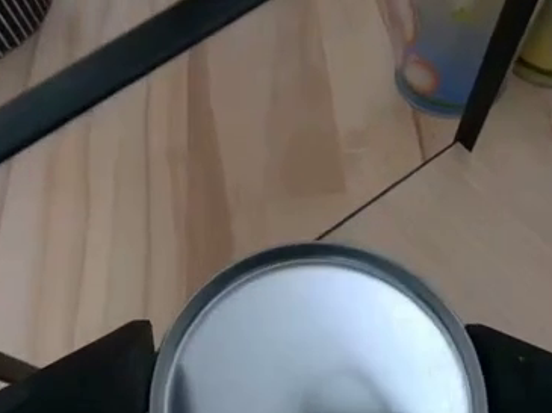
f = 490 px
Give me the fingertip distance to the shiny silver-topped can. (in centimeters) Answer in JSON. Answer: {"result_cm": 1.6}
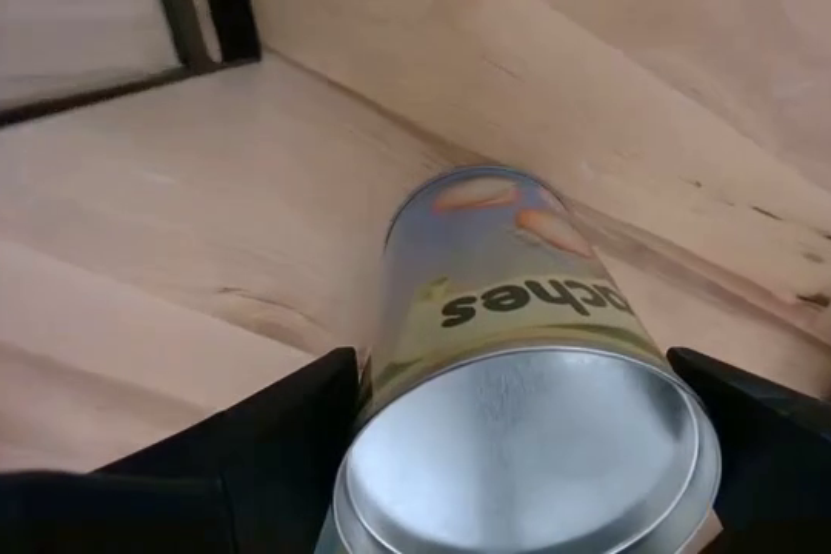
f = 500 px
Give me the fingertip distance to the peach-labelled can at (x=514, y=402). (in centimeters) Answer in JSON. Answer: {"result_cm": 2.2}
